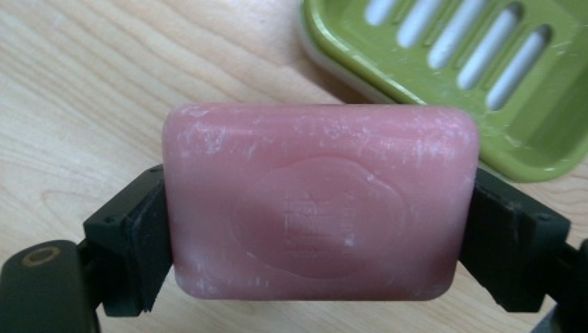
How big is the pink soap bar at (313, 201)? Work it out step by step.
Actual span ≈ 7.2 cm
Edge pixels: (168, 201), (469, 201)
Span in the image = 469 − 168 = 301 px
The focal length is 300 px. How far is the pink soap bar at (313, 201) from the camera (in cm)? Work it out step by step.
Depth = focal length × actual span / span in the image = 300 × 7.2 / 301 = 7.2 cm
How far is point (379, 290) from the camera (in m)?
0.07
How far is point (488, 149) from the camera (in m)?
0.13
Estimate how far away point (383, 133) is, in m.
0.06
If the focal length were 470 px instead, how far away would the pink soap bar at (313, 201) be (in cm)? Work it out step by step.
Depth = focal length × actual span / span in the image = 470 × 7.2 / 301 = 11.2 cm
